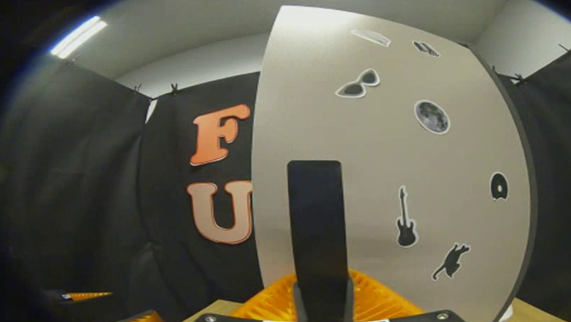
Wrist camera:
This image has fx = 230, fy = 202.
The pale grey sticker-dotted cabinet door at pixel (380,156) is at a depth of 16.9 cm.
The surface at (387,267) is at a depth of 14.4 cm.
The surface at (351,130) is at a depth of 17.5 cm.
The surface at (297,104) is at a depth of 17.9 cm.
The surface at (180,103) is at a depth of 62.6 cm.
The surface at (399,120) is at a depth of 17.9 cm.
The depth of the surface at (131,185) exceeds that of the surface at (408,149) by 36.4 cm.
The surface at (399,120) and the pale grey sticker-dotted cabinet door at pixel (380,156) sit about 4.6 cm from each other.
